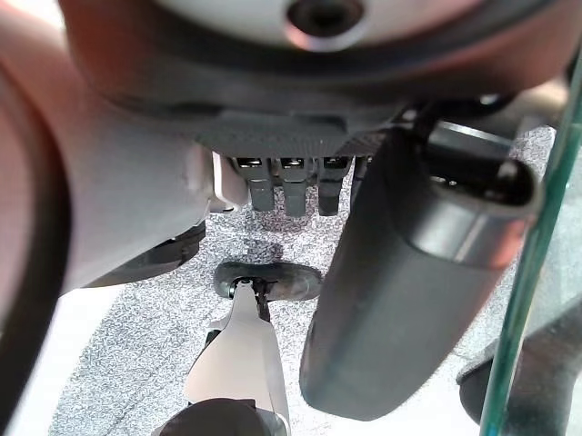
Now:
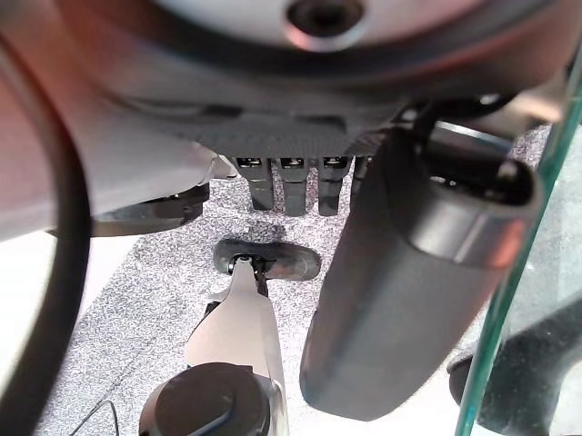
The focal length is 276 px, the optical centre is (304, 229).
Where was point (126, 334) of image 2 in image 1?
[128, 366]
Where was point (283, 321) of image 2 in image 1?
[287, 342]
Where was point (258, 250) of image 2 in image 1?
[258, 272]
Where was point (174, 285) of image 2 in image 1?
[174, 313]
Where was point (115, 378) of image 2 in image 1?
[118, 411]
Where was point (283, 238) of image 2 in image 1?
[283, 258]
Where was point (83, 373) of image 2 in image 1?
[85, 409]
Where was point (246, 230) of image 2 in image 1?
[245, 252]
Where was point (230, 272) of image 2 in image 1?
[231, 296]
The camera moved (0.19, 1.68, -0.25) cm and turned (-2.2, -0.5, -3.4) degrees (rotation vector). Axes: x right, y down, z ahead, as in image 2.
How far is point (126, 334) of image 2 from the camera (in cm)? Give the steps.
Match in image 1: (128, 366)
Lens distortion: small
Corrected for the turn = (128, 366) rotated by (2.2, 0.5, 3.4) degrees = (127, 342)
Disparity in y = 342 - 334 = 8 px, too small to triangulate
Depth by eye: about 63.4 cm
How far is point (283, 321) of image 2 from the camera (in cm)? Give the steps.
Match in image 1: (287, 342)
Lens distortion: small
Corrected for the turn = (287, 342) rotated by (2.2, 0.5, 3.4) degrees = (283, 329)
Disparity in y = 329 - 321 = 8 px, too small to triangulate
Depth by eye: about 63.4 cm
